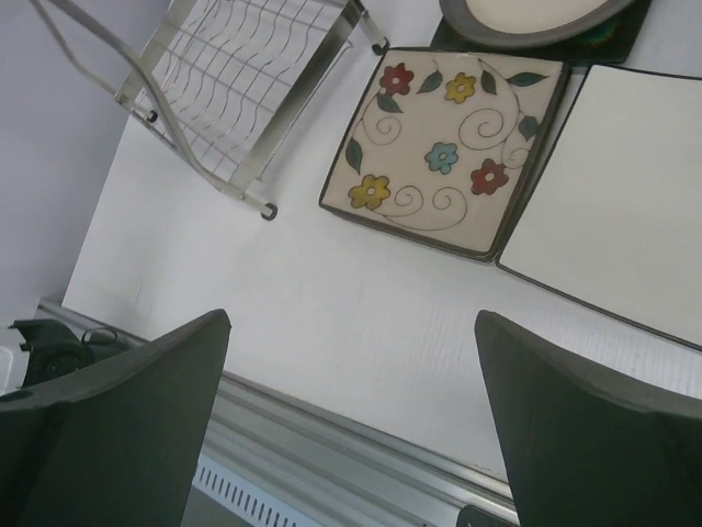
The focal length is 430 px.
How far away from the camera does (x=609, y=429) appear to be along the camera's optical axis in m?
0.072

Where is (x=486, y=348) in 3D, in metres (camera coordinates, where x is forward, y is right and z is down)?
(0.139, 0.044, 0.026)

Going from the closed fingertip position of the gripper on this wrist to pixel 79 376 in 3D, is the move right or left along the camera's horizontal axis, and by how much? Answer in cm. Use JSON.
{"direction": "left", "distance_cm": 5.6}

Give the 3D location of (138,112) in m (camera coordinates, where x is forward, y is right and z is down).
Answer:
(0.726, -0.366, -0.268)

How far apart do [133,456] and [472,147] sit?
0.419 m

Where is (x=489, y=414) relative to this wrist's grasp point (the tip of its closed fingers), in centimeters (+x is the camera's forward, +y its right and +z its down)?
(23.5, 12.5, 11.4)

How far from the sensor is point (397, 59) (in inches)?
19.67

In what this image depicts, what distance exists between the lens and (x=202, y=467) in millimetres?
527

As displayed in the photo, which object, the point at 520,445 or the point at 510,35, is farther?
the point at 510,35

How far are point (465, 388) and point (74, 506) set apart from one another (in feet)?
1.212

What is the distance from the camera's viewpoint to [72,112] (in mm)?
790

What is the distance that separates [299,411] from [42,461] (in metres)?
0.438

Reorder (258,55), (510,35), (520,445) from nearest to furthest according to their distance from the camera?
(520,445) < (510,35) < (258,55)

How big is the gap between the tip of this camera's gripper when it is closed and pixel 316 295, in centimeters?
36.1

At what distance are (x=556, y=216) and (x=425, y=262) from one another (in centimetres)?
13.3

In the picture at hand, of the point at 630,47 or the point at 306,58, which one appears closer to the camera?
the point at 630,47

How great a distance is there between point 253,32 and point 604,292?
0.573 m

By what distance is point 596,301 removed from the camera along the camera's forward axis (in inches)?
13.97

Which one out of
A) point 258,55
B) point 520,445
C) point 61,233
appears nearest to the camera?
point 520,445

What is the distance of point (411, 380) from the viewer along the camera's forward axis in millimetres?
427

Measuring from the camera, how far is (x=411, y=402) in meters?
0.422

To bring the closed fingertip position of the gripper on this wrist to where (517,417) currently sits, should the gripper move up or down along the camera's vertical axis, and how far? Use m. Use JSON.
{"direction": "down", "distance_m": 0.022}

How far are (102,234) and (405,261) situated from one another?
595 millimetres

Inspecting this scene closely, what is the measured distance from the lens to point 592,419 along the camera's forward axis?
76mm

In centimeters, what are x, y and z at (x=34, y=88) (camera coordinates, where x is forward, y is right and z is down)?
(73.5, -55.2, -31.4)

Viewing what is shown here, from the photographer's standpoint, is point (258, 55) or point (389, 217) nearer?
point (389, 217)

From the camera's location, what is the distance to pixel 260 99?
1.873 feet
